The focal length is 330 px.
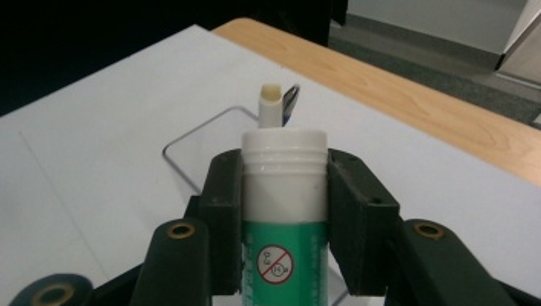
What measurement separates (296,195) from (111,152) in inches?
12.38

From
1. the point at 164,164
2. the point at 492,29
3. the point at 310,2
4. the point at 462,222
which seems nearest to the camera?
the point at 462,222

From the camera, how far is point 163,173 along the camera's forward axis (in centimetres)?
32.2

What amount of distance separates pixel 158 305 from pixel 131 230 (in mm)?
255

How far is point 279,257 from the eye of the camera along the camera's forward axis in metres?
0.08

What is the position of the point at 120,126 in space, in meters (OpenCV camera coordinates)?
(-0.174, -0.031, 0.377)

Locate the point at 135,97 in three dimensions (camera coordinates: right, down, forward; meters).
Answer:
(-0.171, -0.071, 0.416)

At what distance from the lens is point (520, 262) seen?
24.0cm

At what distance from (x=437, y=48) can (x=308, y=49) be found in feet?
4.34

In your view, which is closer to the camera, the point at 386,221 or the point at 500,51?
the point at 386,221

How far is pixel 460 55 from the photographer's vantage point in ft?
4.97

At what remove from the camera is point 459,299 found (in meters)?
0.05

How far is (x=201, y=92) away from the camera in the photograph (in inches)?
16.24

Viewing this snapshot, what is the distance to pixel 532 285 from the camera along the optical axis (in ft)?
0.75

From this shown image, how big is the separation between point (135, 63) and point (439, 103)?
405 millimetres

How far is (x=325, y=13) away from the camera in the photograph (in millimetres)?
1268

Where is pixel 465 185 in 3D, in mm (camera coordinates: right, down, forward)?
(164, 28, 289)

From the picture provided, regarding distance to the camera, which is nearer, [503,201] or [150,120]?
[503,201]

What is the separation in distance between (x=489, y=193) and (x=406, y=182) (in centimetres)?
6.4

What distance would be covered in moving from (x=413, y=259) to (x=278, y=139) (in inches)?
1.79

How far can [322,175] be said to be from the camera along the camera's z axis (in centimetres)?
9.2

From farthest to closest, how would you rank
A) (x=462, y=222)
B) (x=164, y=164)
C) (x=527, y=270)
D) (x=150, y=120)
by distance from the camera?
(x=150, y=120) → (x=164, y=164) → (x=462, y=222) → (x=527, y=270)
